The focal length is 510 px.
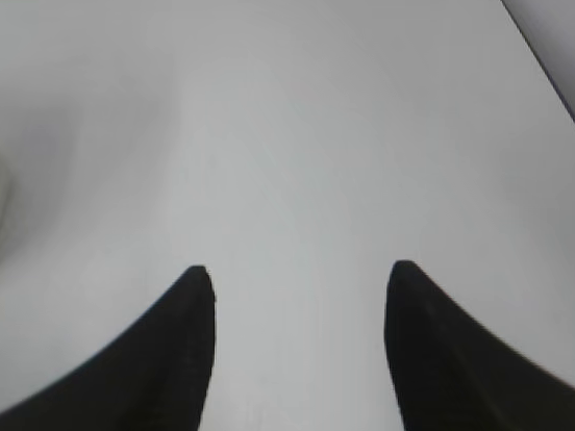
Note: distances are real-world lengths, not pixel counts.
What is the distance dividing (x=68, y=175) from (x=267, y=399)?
24.6 cm

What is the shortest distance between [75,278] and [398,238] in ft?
0.771

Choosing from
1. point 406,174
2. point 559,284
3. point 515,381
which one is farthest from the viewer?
point 406,174

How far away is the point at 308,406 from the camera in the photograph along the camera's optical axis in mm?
317

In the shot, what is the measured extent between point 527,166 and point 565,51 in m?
0.168

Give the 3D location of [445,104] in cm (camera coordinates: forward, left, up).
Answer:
(44.9, -14.1, 9.9)

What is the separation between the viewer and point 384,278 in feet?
1.181

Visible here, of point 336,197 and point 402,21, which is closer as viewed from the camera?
point 336,197

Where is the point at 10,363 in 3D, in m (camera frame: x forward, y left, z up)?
(0.344, 0.178, -0.096)

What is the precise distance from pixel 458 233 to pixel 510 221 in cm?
4.2

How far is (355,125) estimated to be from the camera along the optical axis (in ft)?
1.447

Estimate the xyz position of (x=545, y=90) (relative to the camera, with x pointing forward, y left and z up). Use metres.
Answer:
(0.452, -0.232, 0.113)

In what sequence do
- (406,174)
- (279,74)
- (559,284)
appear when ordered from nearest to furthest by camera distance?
(559,284) → (406,174) → (279,74)

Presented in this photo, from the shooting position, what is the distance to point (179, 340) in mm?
92

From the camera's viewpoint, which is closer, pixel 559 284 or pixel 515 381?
pixel 515 381

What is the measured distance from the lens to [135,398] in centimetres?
7.1

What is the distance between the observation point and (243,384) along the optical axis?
0.327 meters

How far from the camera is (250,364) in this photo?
1.093 ft

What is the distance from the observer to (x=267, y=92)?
0.469 metres

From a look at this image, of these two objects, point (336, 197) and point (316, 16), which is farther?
point (316, 16)

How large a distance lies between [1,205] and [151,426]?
385mm

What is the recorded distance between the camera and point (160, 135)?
0.446 m

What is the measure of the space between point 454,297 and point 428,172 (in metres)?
0.109
